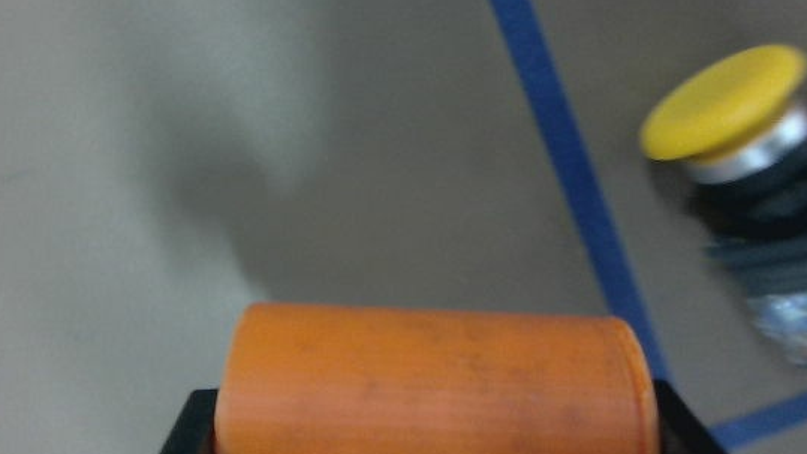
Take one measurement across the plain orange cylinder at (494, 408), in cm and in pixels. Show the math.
True span ≈ 8.2 cm
Endpoints: (216, 408), (656, 408)
Apparent span = 656 - 216 = 440 px
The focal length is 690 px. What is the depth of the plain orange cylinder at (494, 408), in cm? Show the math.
Depth = focal length * true span / apparent span = 690 * 8.2 / 440 = 12.9 cm
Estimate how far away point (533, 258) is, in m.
0.20
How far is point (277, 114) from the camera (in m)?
0.19
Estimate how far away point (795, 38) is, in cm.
18.7
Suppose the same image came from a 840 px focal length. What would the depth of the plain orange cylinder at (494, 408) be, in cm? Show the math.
Depth = focal length * true span / apparent span = 840 * 8.2 / 440 = 15.7 cm
